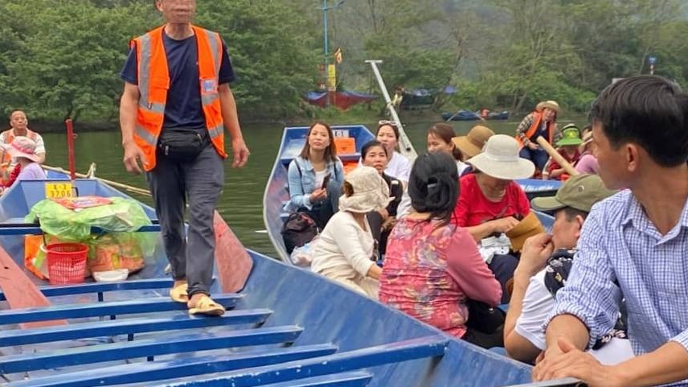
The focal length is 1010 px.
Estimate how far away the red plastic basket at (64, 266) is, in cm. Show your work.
Opposite edges: (66, 242), (66, 285)
Physical span ~ 26.0 cm
Apparent span = 285 - 242 = 43 px
Distance from the camera = focal length * physical span / apparent span = 1010 * 26.0 / 43 = 610.7 cm
